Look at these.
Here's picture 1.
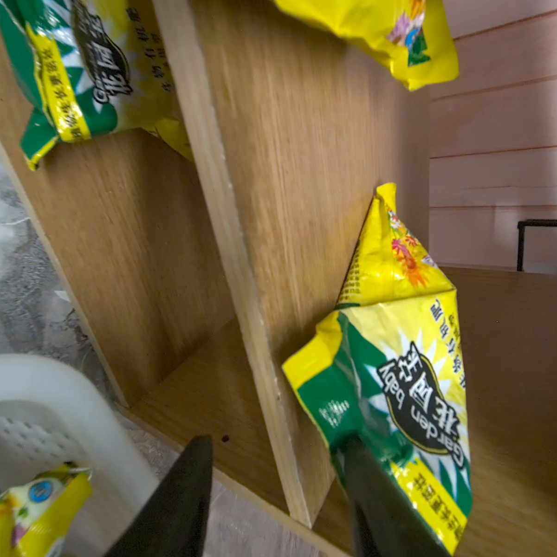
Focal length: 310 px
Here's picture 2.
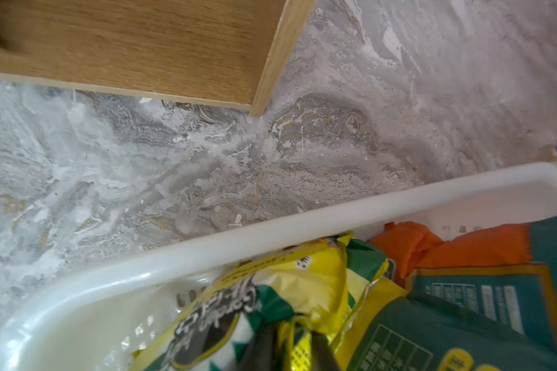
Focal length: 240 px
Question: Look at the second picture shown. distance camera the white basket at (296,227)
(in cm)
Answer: Approx. 12.3 centimetres

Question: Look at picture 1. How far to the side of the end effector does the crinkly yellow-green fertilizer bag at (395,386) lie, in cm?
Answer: Right: 4.3 centimetres

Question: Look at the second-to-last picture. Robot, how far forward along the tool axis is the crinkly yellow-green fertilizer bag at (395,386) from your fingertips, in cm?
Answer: Approx. 2.6 centimetres

